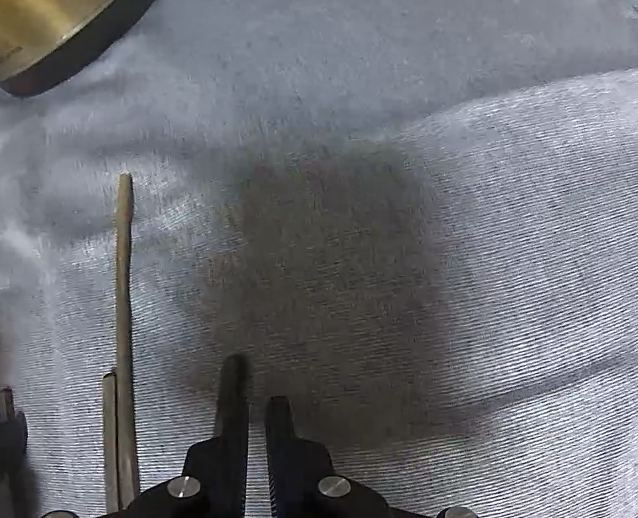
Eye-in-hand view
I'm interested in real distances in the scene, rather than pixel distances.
Prompt: Measure the straight-line distance from the spot at pixel (x=264, y=497) to the spot at pixel (x=563, y=261).
Response: 5.2 in

Prompt: the spot at pixel (x=85, y=270) vs the spot at pixel (x=497, y=475), which is further away
Response: the spot at pixel (x=85, y=270)

Prompt: Please estimate how far the spot at pixel (x=364, y=179) lies from the spot at pixel (x=85, y=270).
Response: 4.9 in

Prompt: distance the spot at pixel (x=176, y=499) and the spot at pixel (x=457, y=366)
Response: 3.6 in

Prompt: Estimate how far from the lens the spot at pixel (x=457, y=366) is.
Response: 4.8 in

Prompt: Say which is nearer to the lens: the spot at pixel (x=364, y=179) or the spot at pixel (x=264, y=497).
Response: the spot at pixel (x=264, y=497)

